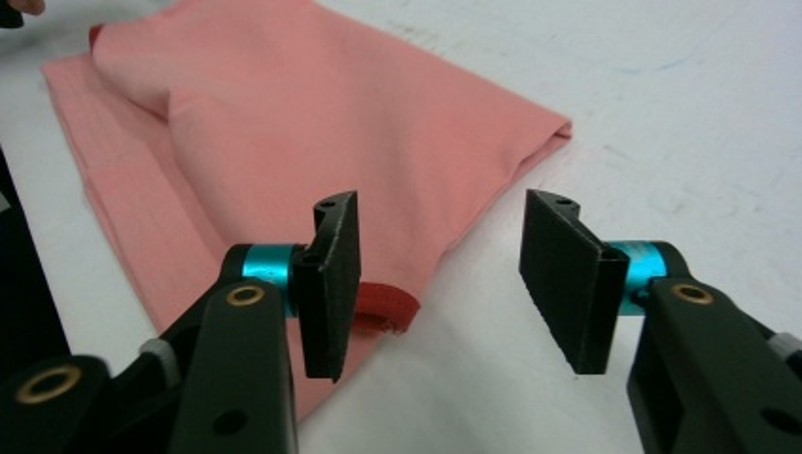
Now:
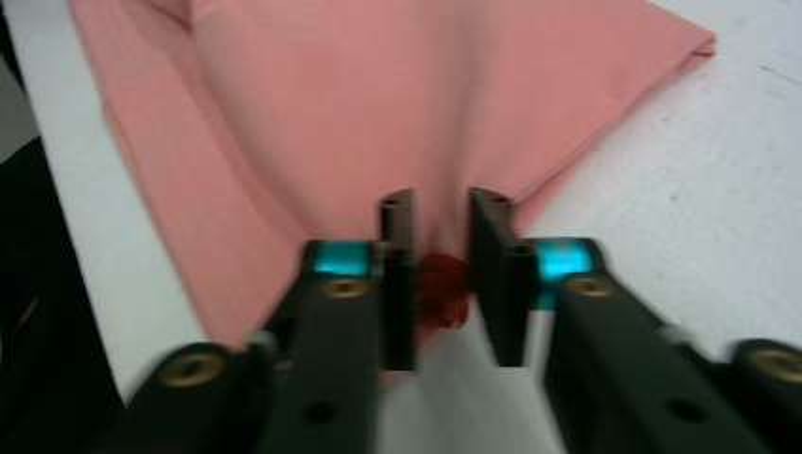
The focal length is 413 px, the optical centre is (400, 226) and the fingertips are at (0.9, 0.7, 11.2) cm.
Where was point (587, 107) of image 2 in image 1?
[483, 178]
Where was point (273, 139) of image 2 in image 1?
[236, 210]
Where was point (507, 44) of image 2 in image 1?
[423, 132]
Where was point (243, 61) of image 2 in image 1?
[212, 148]
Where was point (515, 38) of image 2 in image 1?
[429, 127]
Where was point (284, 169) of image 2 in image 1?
[245, 234]
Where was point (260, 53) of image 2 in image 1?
[226, 142]
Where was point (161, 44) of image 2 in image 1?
[139, 133]
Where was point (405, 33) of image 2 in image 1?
[344, 123]
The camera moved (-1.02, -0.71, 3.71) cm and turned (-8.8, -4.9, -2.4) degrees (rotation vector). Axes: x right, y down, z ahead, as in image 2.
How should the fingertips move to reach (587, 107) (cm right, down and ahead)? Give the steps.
Match in image 1: (483, 178)
Lens distortion: small
Without the rotation = (483, 178) rotated by (8.8, 4.9, 2.4) degrees = (527, 115)
Disparity in x = 527 - 587 = -60 px
Pixels from centre = 527 - 400 = 127 px
Depth = (focal length * move right - pixels from centre * move ahead) / disparity = (413 * (-1.02) - 127 * 3.71) / (-60) = (-421.26 - 471.17) / (-60) = -892.43 / (-60) = 14.9 cm
Right of the camera = (x - centre x) * depth / focal length = (587 - 400) * 14.9 / 413 = 6.7 cm
Down from the camera = (y - centre y) * depth / focal length = (107 - 226) * 14.9 / 413 = -4.3 cm
From the fingertips = (right, down, depth) - fingertips = (6.7, -4.3, 14.9) - (0.9, 0.7, 11.2) = (5.8, -5.0, 3.7) cm
Between the fingers? no
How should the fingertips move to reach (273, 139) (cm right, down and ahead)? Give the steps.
Match in image 1: (236, 210)
Lens distortion: small
Without the rotation = (236, 210) rotated by (8.8, 4.9, 2.4) degrees = (275, 141)
Disparity in x = 275 - 273 = 2 px, too small to triangulate
Estimated depth ~ 15.0 cm
Right of the camera = (x - centre x) * depth / focal length = (273 - 400) * 15.0 / 413 = -4.6 cm
Down from the camera = (y - centre y) * depth / focal length = (139 - 226) * 15.0 / 413 = -3.2 cm
From the fingertips = (right, down, depth) - fingertips = (-4.6, -3.2, 15.0) - (0.9, 0.7, 11.2) = (-5.5, -3.9, 3.8) cm
Between the fingers? no
